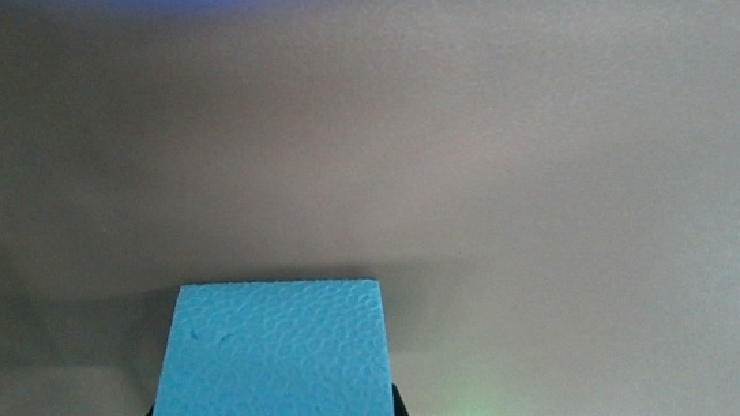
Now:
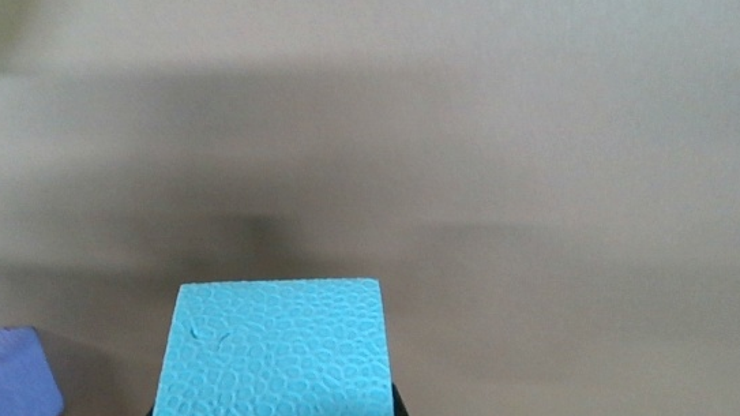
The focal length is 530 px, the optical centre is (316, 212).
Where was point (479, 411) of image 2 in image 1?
[559, 128]
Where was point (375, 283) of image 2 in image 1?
moved
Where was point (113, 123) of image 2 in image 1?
out of view
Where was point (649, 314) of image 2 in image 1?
out of view
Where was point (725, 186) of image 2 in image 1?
out of view
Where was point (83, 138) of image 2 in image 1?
out of view
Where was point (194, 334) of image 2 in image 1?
moved
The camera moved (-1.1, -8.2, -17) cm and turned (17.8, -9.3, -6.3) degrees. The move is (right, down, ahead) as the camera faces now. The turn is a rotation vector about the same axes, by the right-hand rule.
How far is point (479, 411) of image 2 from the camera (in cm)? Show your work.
In image 1: (559, 128)
Lens distortion: small
Without the rotation = (559, 128) rotated by (-17.8, 9.3, 6.3) degrees = (675, 329)
Parallax in x = 675 - 479 = 196 px
Pixels from centre = 675 - 316 = 359 px
Depth = (focal length · move right - pixels from centre · move ahead) / parallax = (530 · (-1.1) - 359 · (-17)) / 196 = (-583 - (-6103)) / 196 = 5520 / 196 = 28.2 cm
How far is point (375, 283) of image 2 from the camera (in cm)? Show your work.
In image 1: it moved, so can't triangulate
Depth ≈ 15.0 cm
